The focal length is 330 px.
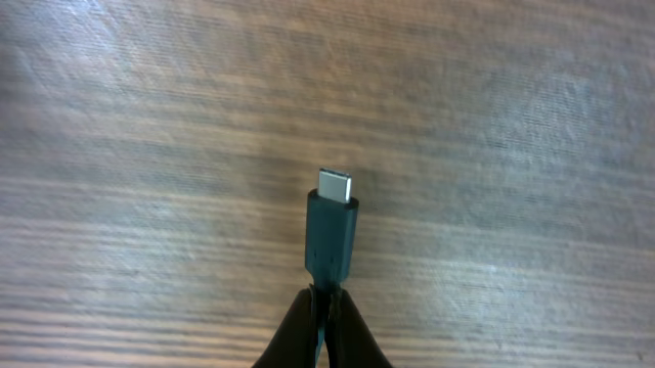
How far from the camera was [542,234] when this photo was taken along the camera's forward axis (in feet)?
0.356

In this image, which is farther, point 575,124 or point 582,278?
point 582,278

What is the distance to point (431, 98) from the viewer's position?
91mm

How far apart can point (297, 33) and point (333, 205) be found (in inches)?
1.77

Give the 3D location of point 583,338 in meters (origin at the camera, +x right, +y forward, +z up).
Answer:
(0.100, 0.126, -0.060)

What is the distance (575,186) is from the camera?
4.06 inches

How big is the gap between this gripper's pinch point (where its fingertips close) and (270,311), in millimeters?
26

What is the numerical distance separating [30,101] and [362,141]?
0.284ft

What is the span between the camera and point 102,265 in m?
0.101

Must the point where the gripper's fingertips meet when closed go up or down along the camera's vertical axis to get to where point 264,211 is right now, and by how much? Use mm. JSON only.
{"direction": "up", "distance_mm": 27}

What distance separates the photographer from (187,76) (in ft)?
0.276

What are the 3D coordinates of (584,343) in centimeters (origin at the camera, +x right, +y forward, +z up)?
(10.1, 12.7, -6.2)

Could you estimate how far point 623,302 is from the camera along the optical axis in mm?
121

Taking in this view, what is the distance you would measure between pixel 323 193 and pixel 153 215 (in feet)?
0.166

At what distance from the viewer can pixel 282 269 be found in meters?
0.106

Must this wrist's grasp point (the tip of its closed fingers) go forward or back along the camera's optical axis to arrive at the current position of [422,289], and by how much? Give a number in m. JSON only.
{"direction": "forward", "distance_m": 0.018}

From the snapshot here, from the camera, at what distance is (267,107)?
3.48 inches

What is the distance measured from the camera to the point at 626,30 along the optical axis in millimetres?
88

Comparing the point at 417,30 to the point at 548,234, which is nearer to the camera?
the point at 417,30

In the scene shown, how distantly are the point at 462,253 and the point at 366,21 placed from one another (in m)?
0.077

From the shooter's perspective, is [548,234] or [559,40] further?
[548,234]

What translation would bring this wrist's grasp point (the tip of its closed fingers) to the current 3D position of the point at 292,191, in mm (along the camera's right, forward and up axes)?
(-9, 2, 32)

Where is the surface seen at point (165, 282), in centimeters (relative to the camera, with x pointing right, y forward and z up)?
(-5.0, 10.5, -3.2)

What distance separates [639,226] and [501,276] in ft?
0.157

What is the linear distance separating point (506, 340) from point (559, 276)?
0.031 metres
